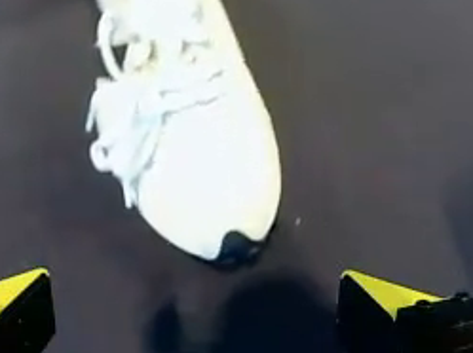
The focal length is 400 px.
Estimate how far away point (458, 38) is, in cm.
28.0
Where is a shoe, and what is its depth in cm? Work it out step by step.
Location: (179, 120)
Edges: (96, 87), (233, 31)
Size in pixels = sqrt((233 - 96)^2 + (87 - 31)^2) = 148 px
Physical size: about 8.5 cm
Depth = focal length * physical size / size in pixels = 400 * 8.5 / 148 = 23.0 cm
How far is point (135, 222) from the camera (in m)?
0.270
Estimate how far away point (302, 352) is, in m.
0.227
